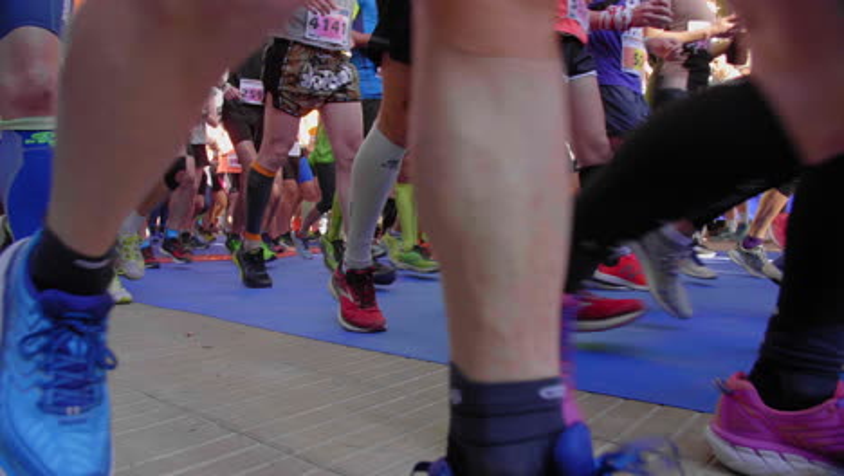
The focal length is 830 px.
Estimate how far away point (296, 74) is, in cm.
300.6
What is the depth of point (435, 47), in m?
0.934
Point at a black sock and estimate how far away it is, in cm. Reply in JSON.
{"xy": [69, 267], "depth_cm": 103.3}
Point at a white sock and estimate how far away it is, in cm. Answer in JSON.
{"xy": [370, 193], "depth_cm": 215.1}
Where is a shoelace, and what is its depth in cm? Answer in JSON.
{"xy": [71, 361], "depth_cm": 103.9}
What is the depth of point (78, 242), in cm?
102.2
